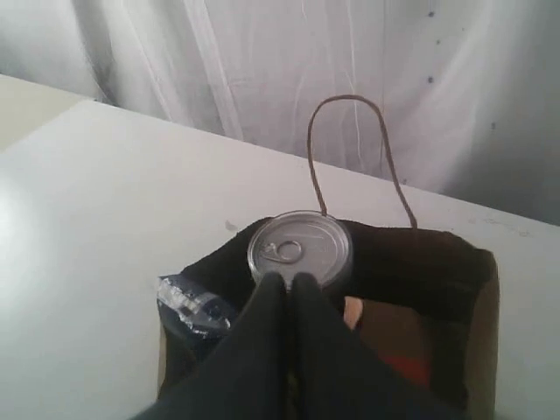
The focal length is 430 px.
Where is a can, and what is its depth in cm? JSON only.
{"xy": [300, 247], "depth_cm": 30.7}
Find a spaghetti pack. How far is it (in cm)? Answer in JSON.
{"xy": [189, 303], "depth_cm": 29.3}
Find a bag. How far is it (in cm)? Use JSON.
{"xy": [481, 332], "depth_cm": 26.4}
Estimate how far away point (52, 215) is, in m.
0.82
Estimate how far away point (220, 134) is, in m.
1.15
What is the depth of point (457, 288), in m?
0.32
